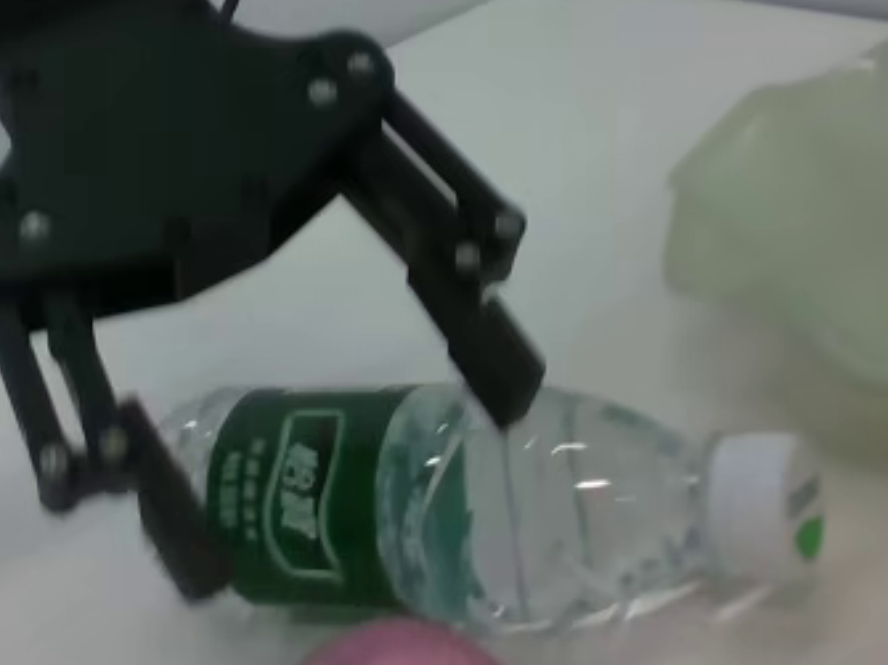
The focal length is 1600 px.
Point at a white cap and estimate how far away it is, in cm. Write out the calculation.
Position in the image: (762, 480)
Edge pixels: (764, 435), (764, 581)
Apparent size = 581 − 435 = 146 px
True size ≈ 3.2 cm
Distance = focal length × true size / apparent size = 1600 × 3.2 / 146 = 35.1 cm
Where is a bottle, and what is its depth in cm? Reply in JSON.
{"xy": [390, 499], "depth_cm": 39.3}
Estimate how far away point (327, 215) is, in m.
0.71
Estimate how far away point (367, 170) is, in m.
0.32
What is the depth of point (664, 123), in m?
0.68
